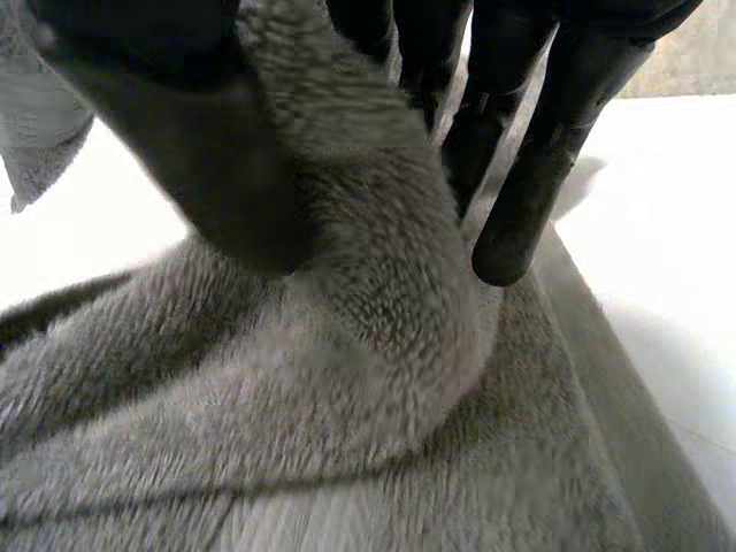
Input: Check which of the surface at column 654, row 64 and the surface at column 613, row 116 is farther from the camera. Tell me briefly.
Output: The surface at column 654, row 64 sits farther back.
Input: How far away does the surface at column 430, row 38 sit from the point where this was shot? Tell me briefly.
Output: 127 millimetres from the camera.
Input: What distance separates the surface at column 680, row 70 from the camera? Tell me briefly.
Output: Close to 555 millimetres.
